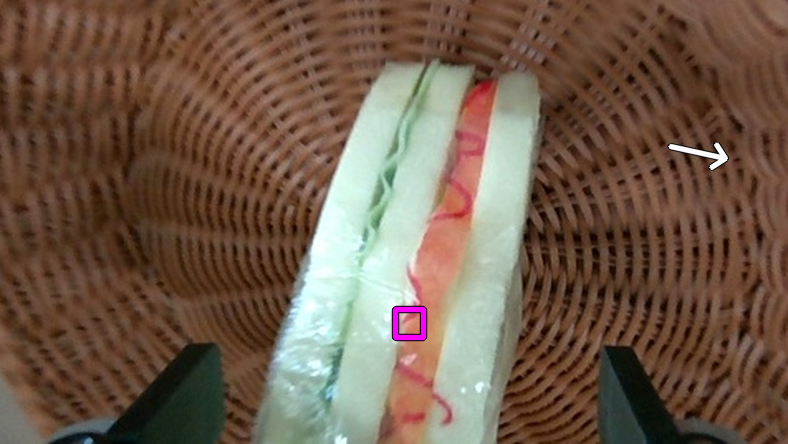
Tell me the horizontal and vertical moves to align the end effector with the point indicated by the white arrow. 3.5 inches to the right and 1.8 inches up
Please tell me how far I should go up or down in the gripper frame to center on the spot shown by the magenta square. 0.6 inches up
